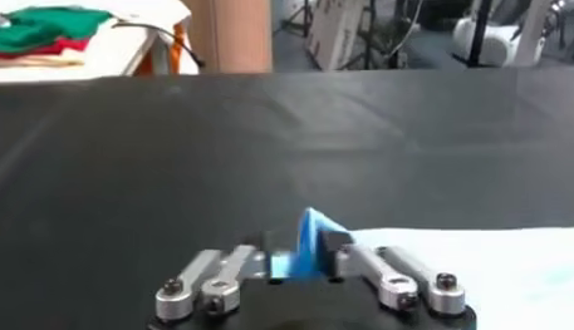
Can you tell how far the spot at (x=216, y=146) is from the camera? (in mm)
=> 377 mm
The spot at (x=239, y=147) closer than the spot at (x=128, y=52)?
=> yes
Which sits in front relative to the camera, the spot at (x=209, y=240) or the spot at (x=548, y=305)?
=> the spot at (x=548, y=305)
Estimate the camera's range to the spot at (x=560, y=75). (in mm)
=> 515 mm
How far is the spot at (x=447, y=203) from where the picture was taken? (in mm)
=> 310 mm
Measure the spot at (x=560, y=75) to the spot at (x=216, y=146), straight line. (in mm)
=> 442 mm
how far the spot at (x=239, y=147) from the spot at (x=548, y=305)
(in mm)
=> 254 mm
Estimate the true distance between the spot at (x=128, y=52) and the spot at (x=447, y=203). (in mm)
=> 545 mm
